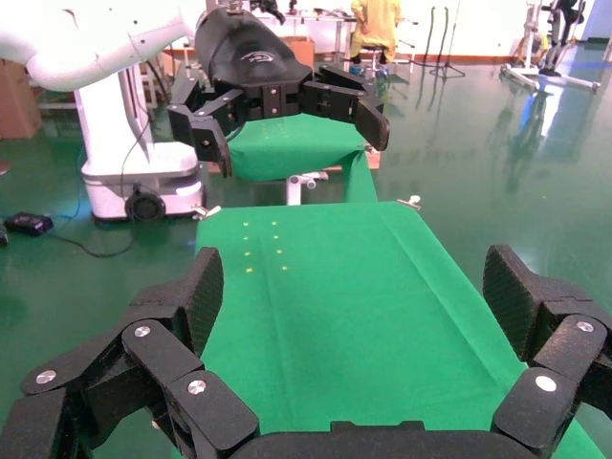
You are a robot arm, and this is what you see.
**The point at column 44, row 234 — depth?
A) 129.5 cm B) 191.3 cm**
B) 191.3 cm

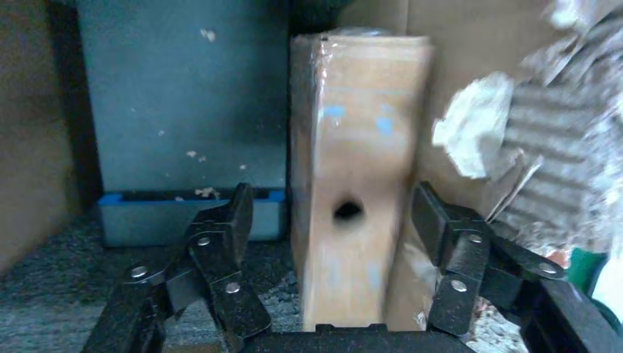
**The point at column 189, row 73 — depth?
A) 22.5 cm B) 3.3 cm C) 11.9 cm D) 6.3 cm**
A) 22.5 cm

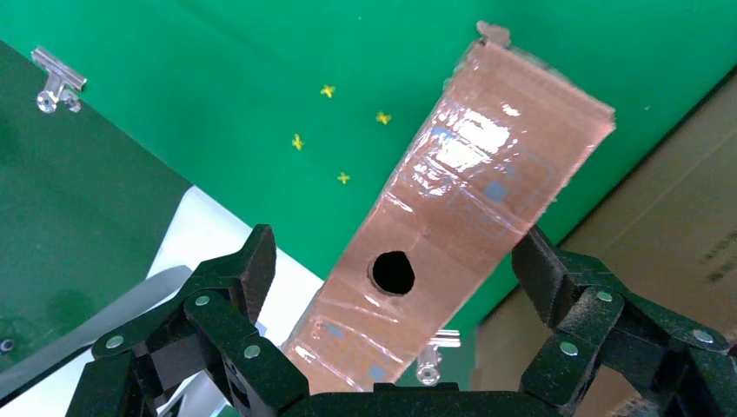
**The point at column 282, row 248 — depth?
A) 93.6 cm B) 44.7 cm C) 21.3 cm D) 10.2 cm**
B) 44.7 cm

